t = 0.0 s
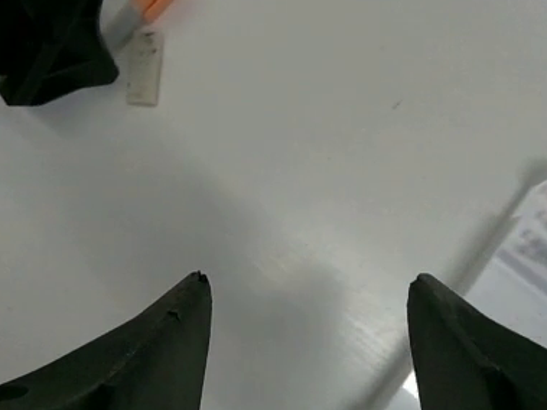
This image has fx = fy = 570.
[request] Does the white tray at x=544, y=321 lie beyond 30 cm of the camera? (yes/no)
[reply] Yes
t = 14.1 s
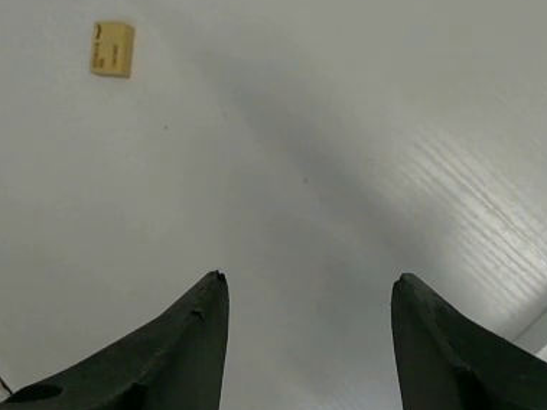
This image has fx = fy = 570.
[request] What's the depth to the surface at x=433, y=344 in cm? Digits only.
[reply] 9.6
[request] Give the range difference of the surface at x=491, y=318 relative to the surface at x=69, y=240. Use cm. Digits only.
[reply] -7.0
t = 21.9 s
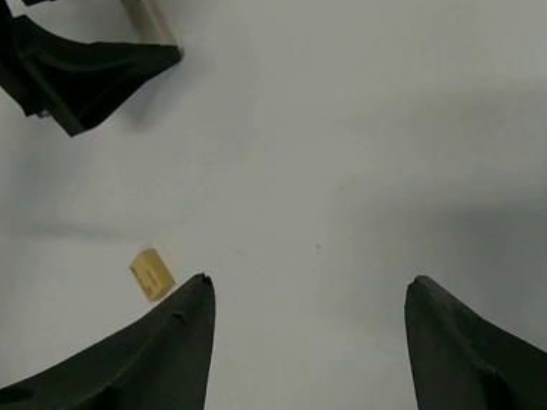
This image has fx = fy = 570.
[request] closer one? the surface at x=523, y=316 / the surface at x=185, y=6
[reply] surface at x=523, y=316
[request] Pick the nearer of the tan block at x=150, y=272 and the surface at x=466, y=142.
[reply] surface at x=466, y=142
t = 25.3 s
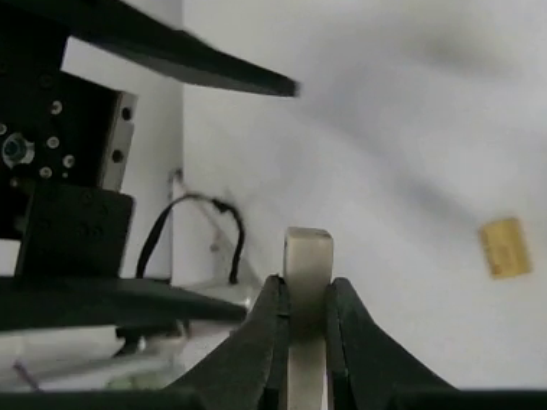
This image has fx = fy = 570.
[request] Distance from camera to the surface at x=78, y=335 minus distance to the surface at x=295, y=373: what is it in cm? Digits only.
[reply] 44.7
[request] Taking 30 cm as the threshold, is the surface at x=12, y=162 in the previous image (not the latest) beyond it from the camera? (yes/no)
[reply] Yes
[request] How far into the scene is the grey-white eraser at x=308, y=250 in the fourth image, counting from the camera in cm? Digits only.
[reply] 14.4
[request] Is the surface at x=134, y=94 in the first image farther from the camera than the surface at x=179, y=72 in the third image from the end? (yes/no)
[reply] Yes
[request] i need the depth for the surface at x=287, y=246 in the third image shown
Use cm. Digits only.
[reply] 34.8
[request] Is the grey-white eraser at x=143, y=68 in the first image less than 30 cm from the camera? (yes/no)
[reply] No
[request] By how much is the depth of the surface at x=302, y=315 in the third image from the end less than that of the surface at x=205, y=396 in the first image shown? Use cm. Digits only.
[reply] 5.5
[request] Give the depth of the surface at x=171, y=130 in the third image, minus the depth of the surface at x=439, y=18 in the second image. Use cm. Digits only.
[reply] 8.1
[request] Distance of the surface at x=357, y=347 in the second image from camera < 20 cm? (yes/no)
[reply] No
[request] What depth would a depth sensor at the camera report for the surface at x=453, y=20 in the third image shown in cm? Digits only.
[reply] 26.4
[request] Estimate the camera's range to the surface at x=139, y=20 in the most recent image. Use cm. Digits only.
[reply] 20.9
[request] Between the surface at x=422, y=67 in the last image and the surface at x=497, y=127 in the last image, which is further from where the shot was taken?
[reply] surface at x=422, y=67 in the last image
